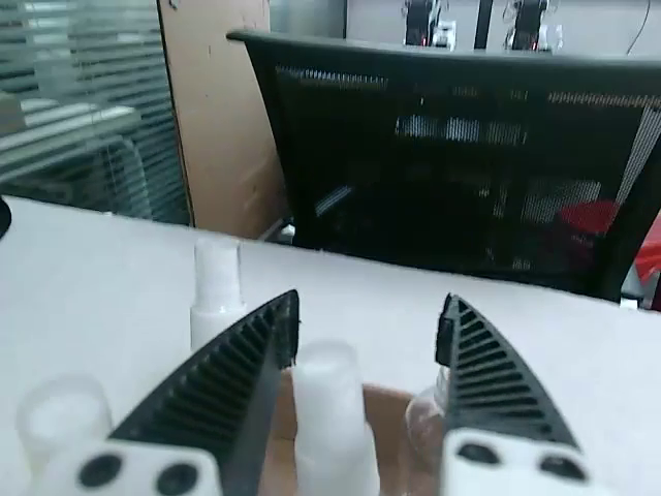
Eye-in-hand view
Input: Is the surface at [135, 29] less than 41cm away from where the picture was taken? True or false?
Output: False
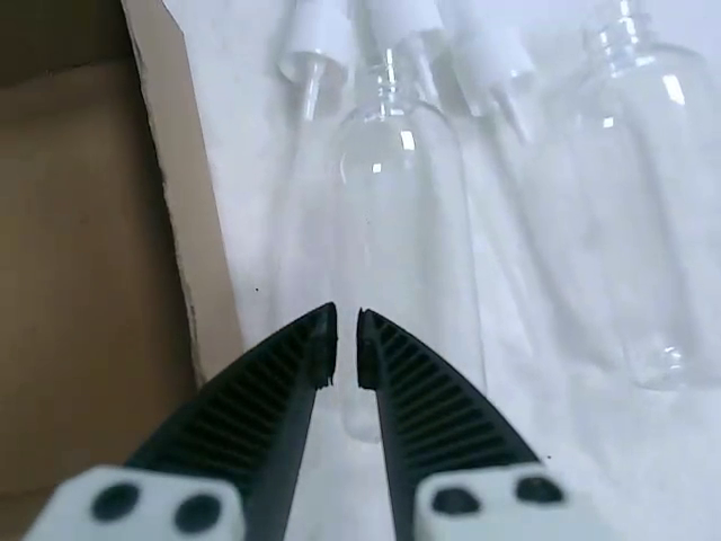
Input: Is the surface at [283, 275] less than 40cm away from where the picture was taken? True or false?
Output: True
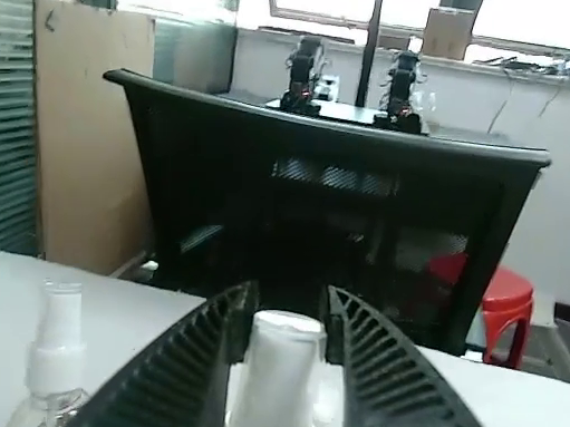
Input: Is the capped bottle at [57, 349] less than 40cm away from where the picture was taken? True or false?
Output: True
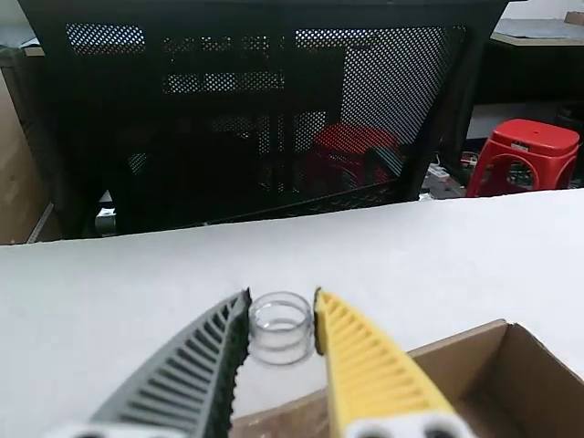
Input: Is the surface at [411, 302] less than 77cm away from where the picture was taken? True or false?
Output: True
